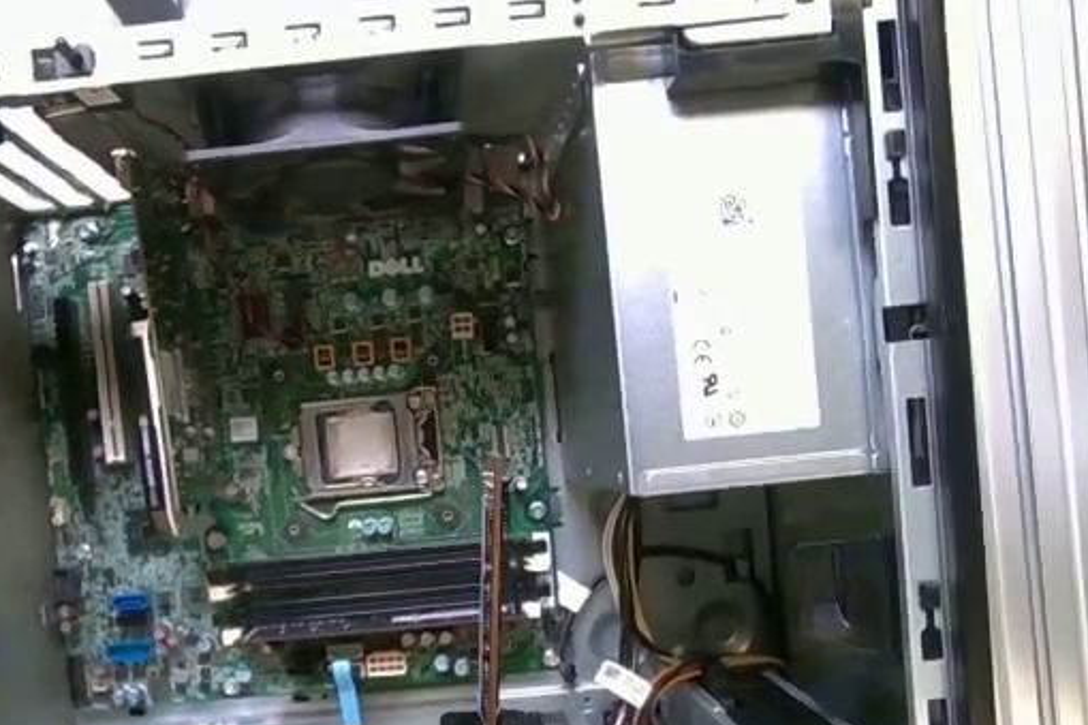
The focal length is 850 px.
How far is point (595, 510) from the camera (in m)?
0.416
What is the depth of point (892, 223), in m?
0.250
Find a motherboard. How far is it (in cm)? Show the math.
Position in the image: (276, 403)
Endpoints: (45, 447), (540, 410)
Size in pixels = sqrt((540 - 45)^2 + (447 - 410)^2) = 496 px
Actual size: about 24.1 cm
Distance from the camera = focal length * actual size / size in pixels = 850 * 24.1 / 496 = 41.3 cm
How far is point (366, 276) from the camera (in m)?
0.406
